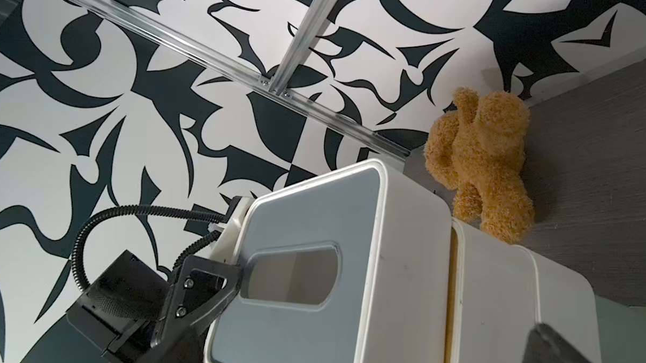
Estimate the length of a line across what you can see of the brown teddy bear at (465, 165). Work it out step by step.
Real size ≈ 18.2 cm
Edges: (426, 168), (523, 163)
Size in the image = √((523 - 426)² + (168 - 163)²) = 97 px
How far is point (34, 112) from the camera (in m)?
0.70
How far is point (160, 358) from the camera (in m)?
0.08
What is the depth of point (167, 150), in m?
0.79
